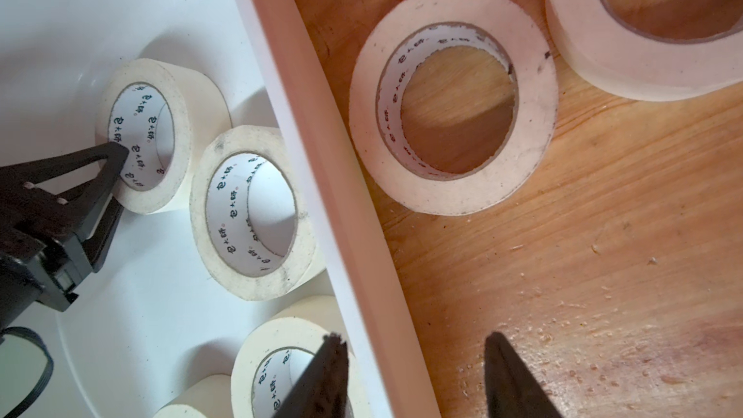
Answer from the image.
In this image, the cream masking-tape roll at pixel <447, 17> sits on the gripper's right.
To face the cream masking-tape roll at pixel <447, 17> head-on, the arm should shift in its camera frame up.
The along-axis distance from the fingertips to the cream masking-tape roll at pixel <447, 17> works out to 0.129 m.
